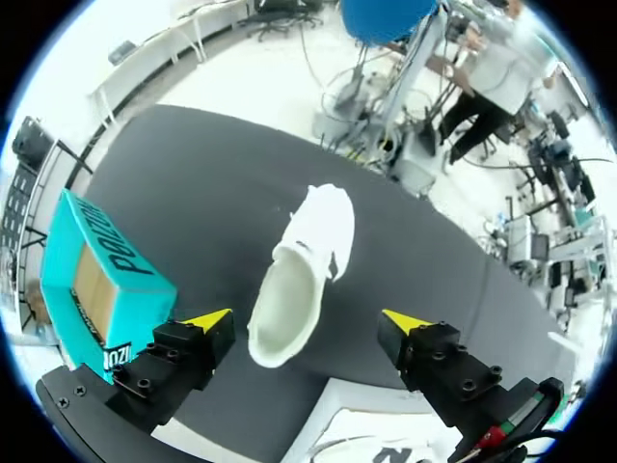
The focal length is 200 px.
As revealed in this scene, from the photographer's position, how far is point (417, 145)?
0.971m

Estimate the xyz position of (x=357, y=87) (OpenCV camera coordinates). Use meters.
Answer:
(0.287, -0.884, 0.944)

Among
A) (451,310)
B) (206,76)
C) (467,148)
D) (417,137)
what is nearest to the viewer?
(451,310)

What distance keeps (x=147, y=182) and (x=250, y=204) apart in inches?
11.51

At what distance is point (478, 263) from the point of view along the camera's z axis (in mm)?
365

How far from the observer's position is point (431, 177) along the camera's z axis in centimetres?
94.3

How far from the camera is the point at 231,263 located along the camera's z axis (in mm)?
338

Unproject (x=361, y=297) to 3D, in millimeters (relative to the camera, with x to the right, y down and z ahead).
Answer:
(91, 106, 335)

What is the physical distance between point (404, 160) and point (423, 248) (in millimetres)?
787

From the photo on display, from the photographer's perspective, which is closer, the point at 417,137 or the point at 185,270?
the point at 185,270

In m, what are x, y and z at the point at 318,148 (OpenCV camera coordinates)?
(0.021, -0.190, 0.408)

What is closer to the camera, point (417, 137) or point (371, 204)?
point (371, 204)

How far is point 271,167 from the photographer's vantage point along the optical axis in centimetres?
38.8

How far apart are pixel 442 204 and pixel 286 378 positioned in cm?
147.9

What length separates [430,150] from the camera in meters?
0.948

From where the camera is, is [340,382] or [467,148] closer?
[340,382]

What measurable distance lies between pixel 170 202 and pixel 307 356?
40.8 cm

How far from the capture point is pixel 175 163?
38.2 centimetres

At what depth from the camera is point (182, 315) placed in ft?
1.006

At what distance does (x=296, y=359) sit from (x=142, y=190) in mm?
502

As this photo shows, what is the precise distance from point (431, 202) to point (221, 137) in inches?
53.77

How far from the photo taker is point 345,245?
32.7 cm

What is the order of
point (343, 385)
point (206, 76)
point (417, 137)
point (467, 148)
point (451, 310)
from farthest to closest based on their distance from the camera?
point (206, 76), point (467, 148), point (417, 137), point (451, 310), point (343, 385)
